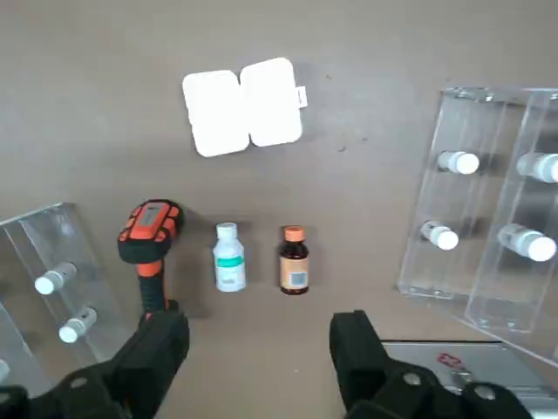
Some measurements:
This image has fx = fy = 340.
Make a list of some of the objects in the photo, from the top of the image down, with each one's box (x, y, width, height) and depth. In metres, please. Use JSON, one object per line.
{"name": "clear acrylic rack", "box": [398, 87, 160, 279], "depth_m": 0.531}
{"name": "white capped vial", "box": [438, 151, 42, 24], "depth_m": 0.444}
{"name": "orange black barcode scanner", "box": [118, 199, 66, 120], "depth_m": 0.441}
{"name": "white capped vial", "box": [420, 221, 39, 30], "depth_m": 0.474}
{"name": "white plastic bottle", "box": [214, 223, 32, 69], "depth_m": 0.496}
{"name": "white capped vial", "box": [498, 223, 58, 39], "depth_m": 0.402}
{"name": "brown glass bottle", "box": [279, 226, 31, 69], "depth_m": 0.500}
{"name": "white capped vial", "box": [35, 262, 42, 33], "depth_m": 0.495}
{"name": "white capped vial", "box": [58, 307, 39, 36], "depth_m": 0.516}

